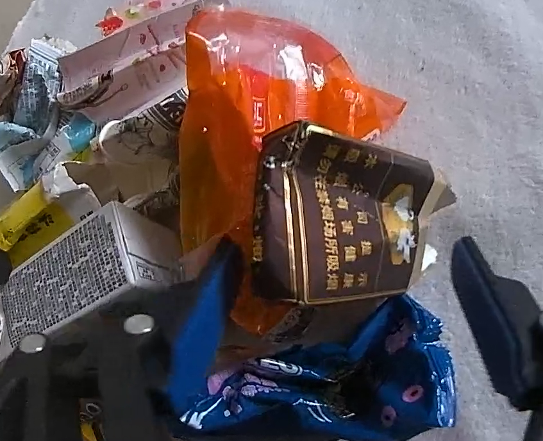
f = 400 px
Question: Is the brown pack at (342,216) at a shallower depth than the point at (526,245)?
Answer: Yes

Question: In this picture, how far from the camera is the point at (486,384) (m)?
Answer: 0.137 m

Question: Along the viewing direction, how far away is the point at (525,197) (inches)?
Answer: 5.8 in

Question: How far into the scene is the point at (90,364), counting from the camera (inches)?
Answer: 3.0 in

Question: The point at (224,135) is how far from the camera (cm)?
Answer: 12.7 cm

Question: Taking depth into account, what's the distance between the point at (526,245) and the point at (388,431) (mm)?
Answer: 98 mm

